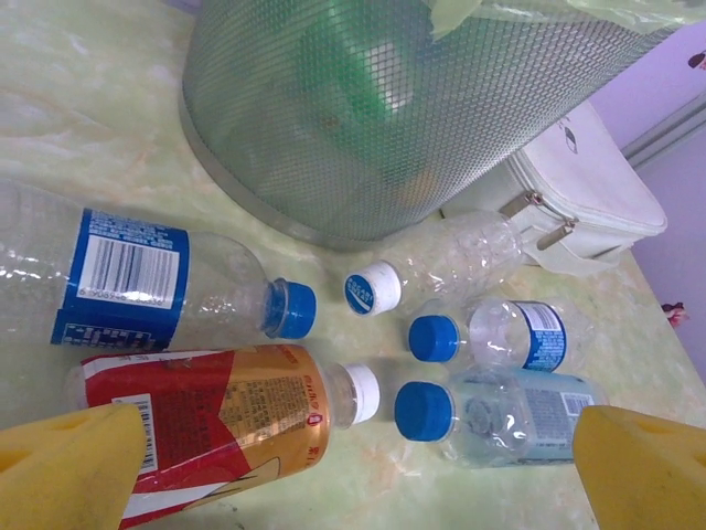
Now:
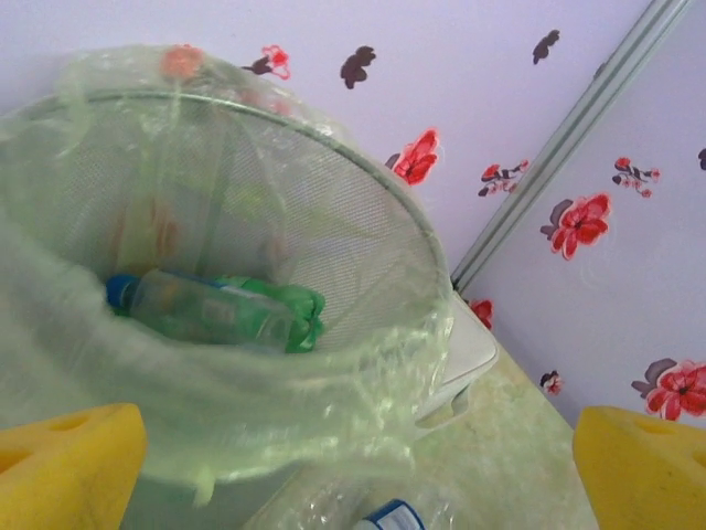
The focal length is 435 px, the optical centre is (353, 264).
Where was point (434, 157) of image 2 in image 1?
out of view
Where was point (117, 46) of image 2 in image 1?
out of view
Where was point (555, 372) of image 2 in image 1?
[680, 304]
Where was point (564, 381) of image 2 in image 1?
[688, 316]
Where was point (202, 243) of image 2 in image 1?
out of view
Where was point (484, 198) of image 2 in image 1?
[692, 70]
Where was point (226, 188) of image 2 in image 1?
out of view
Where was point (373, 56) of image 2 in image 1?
out of view
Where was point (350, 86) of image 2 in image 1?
out of view
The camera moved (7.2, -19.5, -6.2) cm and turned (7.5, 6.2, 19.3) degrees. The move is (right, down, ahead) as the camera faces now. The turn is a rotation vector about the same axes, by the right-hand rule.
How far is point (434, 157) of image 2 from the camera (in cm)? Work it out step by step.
Match in image 1: out of view, so can't triangulate
Estimated depth ~ 57.1 cm
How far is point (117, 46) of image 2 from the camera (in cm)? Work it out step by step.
Match in image 1: out of view, so can't triangulate
Estimated depth ~ 30.4 cm
